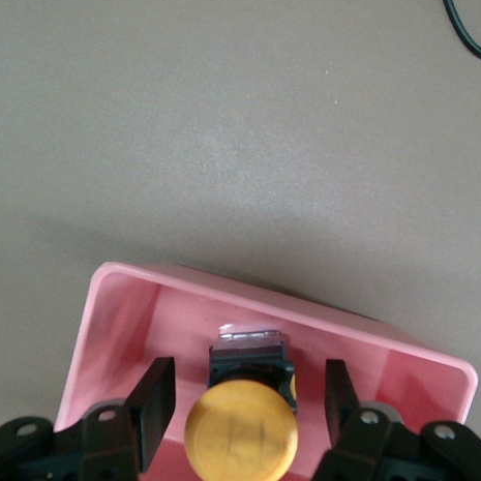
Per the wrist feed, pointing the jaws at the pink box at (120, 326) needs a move up.
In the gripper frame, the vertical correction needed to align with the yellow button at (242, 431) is 0.2 centimetres down.
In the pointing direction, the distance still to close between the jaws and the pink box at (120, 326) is 0.7 centimetres.
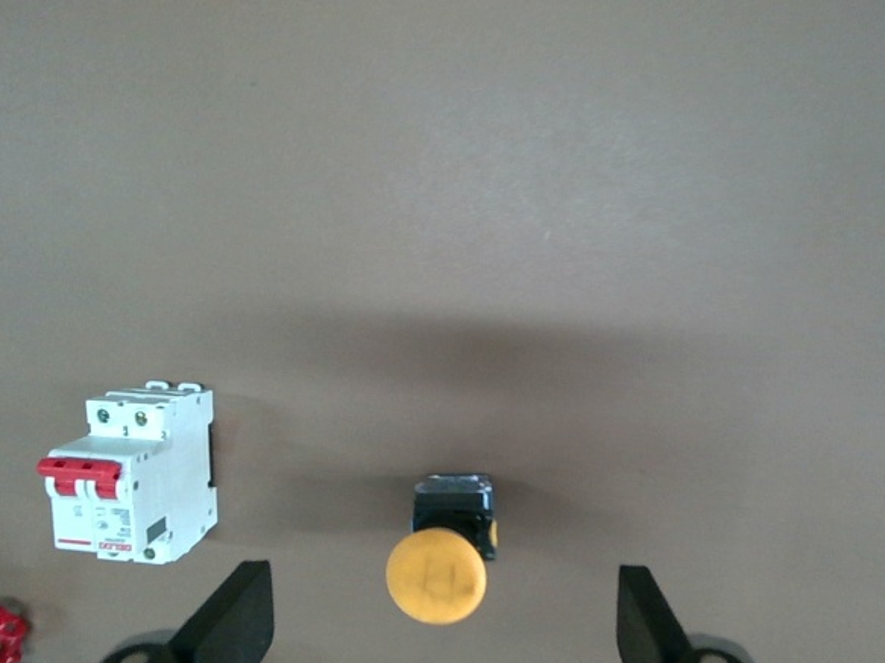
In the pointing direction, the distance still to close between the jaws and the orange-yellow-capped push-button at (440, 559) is 6.1 centimetres.
